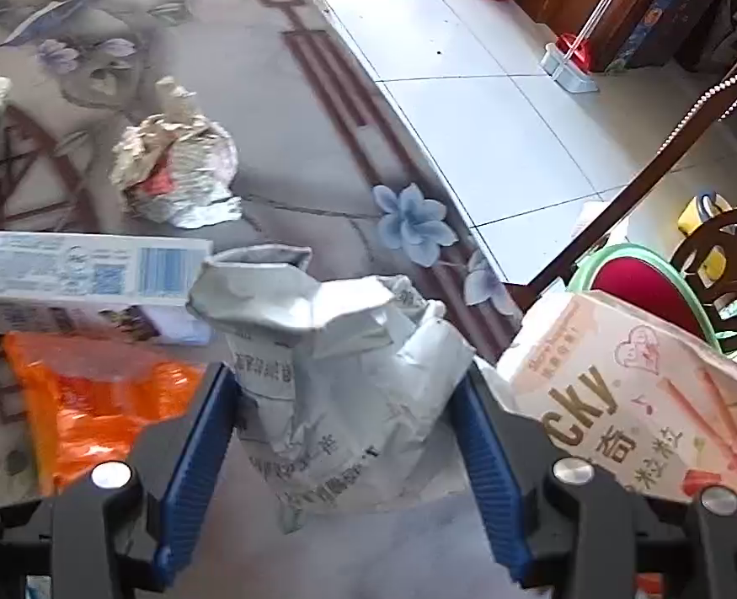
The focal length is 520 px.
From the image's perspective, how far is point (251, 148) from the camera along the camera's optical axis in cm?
33.0

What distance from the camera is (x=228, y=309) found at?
10.0 cm

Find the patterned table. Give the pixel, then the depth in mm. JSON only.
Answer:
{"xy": [215, 1], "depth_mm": 396}

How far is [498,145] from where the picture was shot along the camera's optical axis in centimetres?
159.1

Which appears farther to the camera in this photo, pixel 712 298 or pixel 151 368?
pixel 712 298

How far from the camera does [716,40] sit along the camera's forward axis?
2.32 m

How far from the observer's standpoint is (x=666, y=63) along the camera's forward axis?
95.33 inches

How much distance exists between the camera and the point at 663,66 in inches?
95.32

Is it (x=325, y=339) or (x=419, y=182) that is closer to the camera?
(x=325, y=339)

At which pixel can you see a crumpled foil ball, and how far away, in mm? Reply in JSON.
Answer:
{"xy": [177, 169], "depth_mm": 243}

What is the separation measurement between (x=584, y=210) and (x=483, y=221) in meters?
0.43

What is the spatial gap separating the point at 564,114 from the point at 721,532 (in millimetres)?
2037

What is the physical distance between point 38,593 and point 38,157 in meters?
0.26

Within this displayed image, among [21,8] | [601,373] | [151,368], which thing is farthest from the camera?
[21,8]

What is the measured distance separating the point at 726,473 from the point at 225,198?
25.8 cm

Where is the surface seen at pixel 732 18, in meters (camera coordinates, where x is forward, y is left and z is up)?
(2.195, -2.231, 1.590)

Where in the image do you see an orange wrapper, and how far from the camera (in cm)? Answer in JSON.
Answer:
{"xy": [97, 397], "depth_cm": 20.8}

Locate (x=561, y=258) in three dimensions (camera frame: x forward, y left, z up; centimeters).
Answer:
(73.9, -28.9, 5.7)

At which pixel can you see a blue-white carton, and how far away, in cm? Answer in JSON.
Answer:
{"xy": [63, 279], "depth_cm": 20.4}

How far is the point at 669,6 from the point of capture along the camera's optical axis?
72.36 inches

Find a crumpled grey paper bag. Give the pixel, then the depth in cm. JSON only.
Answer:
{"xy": [341, 363], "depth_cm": 9.8}

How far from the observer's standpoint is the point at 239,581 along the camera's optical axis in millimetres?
214
